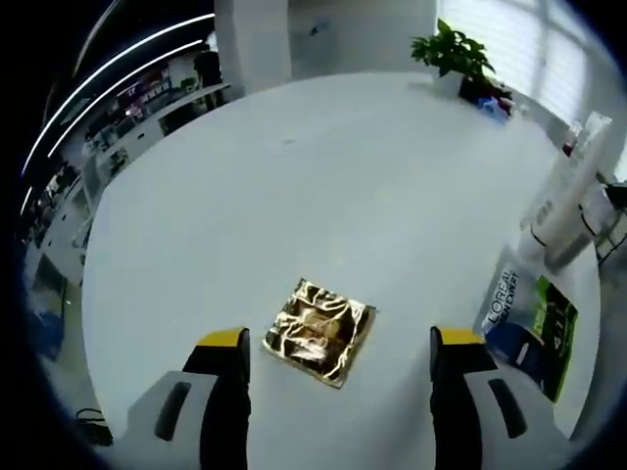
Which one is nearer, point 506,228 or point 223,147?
point 506,228

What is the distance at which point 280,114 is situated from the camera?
1.367ft

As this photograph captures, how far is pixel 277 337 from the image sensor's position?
5.36 inches

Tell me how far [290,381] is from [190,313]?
0.348 feet

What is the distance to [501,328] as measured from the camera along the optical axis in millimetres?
120

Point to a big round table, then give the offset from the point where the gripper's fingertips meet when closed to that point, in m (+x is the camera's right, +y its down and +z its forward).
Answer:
(323, 176), offset (-0.010, -0.129, 0.120)

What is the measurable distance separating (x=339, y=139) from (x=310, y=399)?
33.6cm

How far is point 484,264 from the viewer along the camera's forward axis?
0.162 meters

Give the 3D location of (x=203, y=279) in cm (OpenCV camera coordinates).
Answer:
(-12.3, 3.6, 16.5)

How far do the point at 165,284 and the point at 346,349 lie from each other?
19.0cm

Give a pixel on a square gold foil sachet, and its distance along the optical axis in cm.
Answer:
[320,331], 13.8 cm

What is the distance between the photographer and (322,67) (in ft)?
6.961

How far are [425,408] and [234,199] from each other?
28.1 centimetres

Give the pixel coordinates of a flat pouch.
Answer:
(527, 318)

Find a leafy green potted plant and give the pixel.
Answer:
(451, 49)

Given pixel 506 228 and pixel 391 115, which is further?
pixel 391 115

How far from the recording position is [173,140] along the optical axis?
0.435 meters

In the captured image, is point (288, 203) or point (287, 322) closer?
point (287, 322)

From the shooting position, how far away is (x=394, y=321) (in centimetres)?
14.0

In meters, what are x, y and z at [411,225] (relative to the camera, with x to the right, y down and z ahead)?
(0.077, -0.015, 0.194)

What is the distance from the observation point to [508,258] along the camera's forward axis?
0.164m
